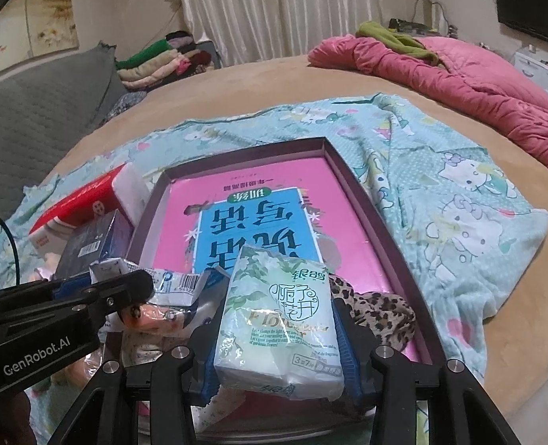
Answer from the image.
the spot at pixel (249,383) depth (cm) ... 7.6
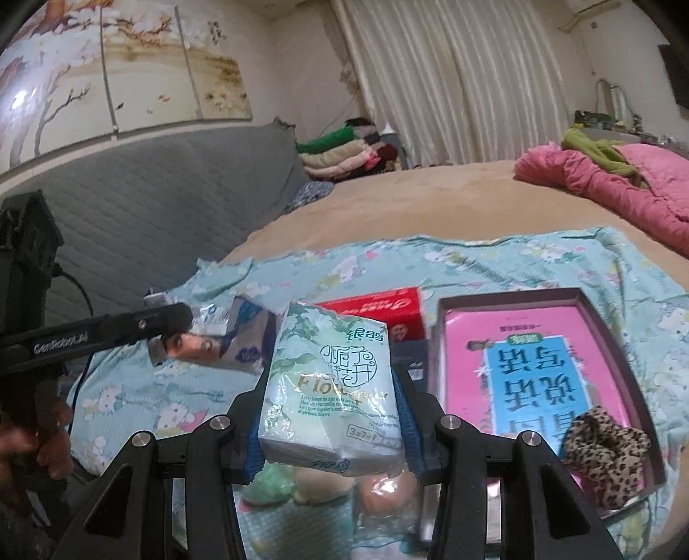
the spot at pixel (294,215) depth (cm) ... 122.6
